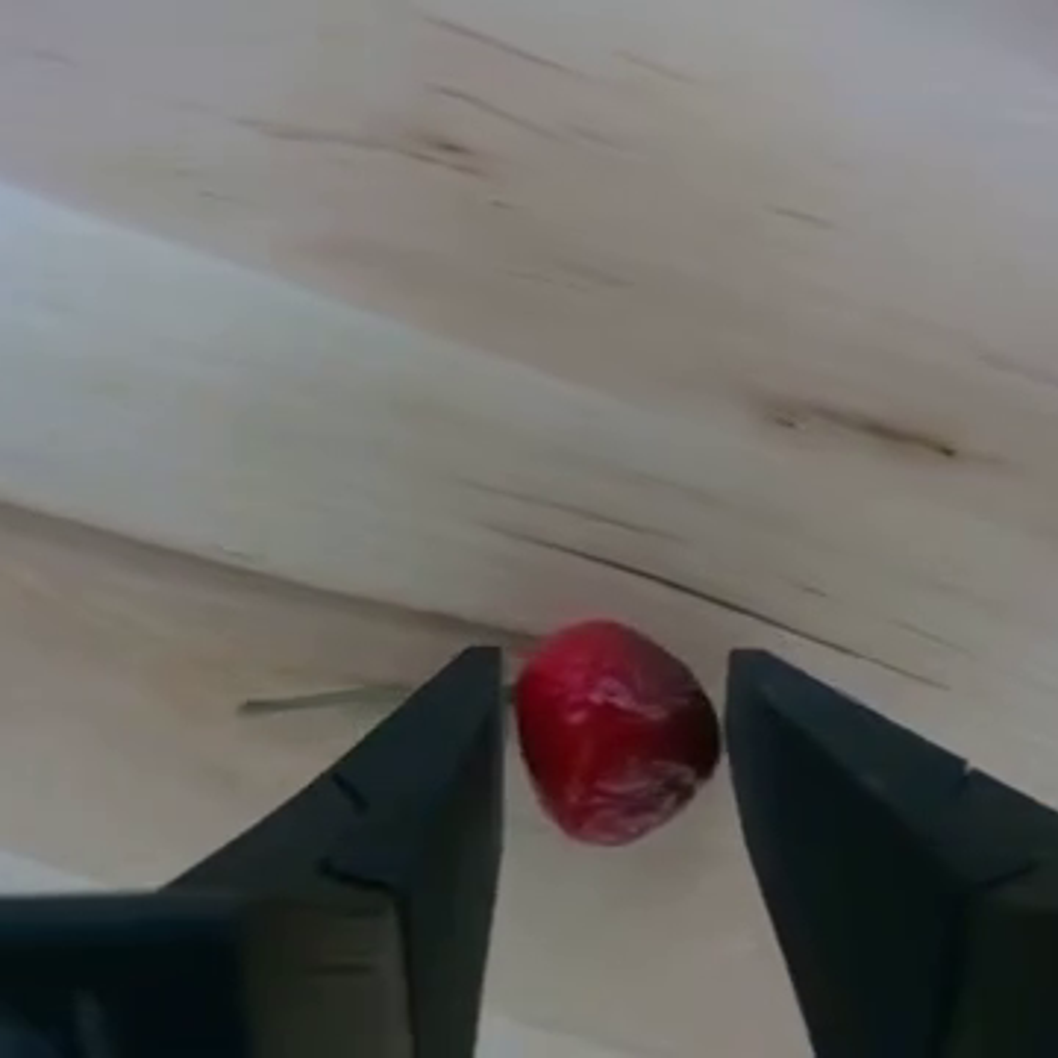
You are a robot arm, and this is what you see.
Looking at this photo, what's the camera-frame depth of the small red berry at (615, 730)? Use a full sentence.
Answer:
The small red berry at (615, 730) lies at roughly 10.2 cm from the camera.
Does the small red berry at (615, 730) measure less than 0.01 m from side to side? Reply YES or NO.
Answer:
NO.
